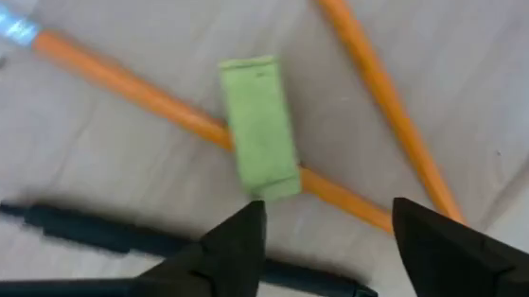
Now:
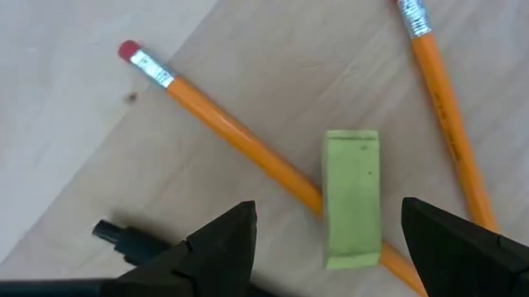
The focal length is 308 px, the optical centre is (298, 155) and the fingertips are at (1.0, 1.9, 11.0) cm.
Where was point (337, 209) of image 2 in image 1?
[246, 140]
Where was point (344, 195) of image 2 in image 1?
[251, 124]
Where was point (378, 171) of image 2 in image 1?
[282, 95]
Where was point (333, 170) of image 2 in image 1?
[234, 101]
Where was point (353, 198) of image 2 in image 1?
[261, 125]
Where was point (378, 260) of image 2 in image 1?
[300, 186]
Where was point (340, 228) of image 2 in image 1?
[252, 158]
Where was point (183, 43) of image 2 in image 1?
out of view
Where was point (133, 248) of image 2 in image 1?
[51, 221]
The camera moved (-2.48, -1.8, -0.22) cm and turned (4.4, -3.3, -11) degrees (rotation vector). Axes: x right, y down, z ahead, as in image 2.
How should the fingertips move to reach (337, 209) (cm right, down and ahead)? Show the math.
Same point in image 1: (246, 140)
Lens distortion: small
Without the rotation = (246, 140) rotated by (-4.4, 3.3, 11) degrees = (266, 156)
Parallax in x = 266 − 337 = -71 px
Pixels from centre = 266 − 298 = -32 px
Depth = (focal length × move right − pixels from centre × move ahead) / parallax = (308 × (-2.48) − (-32) × (-0.22)) / (-71) = (-763.84 − 7.04) / (-71) = -770.88 / (-71) = 10.9 cm
Right of the camera = (x − centre x) × depth / focal length = (337 − 298) × 10.9 / 308 = 1.4 cm
Down from the camera = (y − centre y) × depth / focal length = (209 − 155) × 10.9 / 308 = 1.9 cm
Offset = (right, down, depth) − fingertips = (1.4, 1.9, 10.9) − (1.0, 1.9, 11.0) = (0.4, 0.0, -0.1) cm
Between the fingers? yes
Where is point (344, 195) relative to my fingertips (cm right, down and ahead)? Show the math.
Same point in image 1: (251, 124)
Lens distortion: small
Without the rotation = (251, 124) rotated by (-4.4, 3.3, 11) degrees = (274, 141)
Parallax in x = 274 − 344 = -70 px
Pixels from centre = 274 − 298 = -24 px
Depth = (focal length × move right − pixels from centre × move ahead) / parallax = (308 × (-2.48) − (-24) × (-0.22)) / (-70) = (-763.84 − 5.28) / (-70) = -769.12 / (-70) = 11.0 cm
Right of the camera = (x − centre x) × depth / focal length = (344 − 298) × 11.0 / 308 = 1.6 cm
Down from the camera = (y − centre y) × depth / focal length = (195 − 155) × 11.0 / 308 = 1.4 cm
Offset = (right, down, depth) − fingertips = (1.6, 1.4, 11.0) − (1.0, 1.9, 11.0) = (0.6, -0.5, 0.0) cm
Between the fingers? yes
